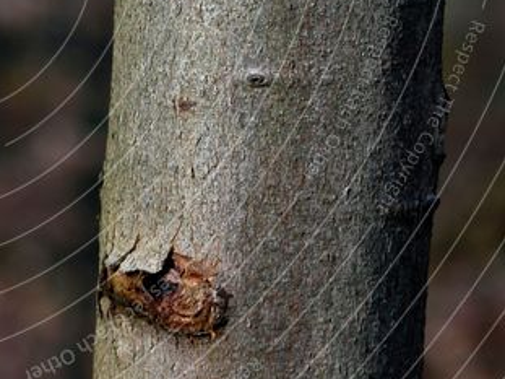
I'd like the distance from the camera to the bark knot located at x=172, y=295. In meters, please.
1.27 meters.
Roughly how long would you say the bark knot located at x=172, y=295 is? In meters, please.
0.08 meters.
